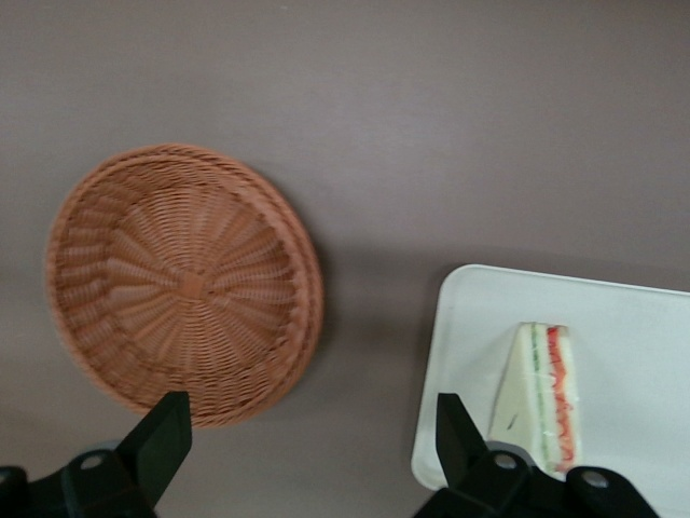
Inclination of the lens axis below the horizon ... 79°
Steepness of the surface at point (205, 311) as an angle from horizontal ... 2°
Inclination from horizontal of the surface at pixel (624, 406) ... 0°
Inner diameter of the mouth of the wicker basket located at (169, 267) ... 27.1cm
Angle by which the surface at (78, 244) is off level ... 61°
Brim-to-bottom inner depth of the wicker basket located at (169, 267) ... 4.4cm
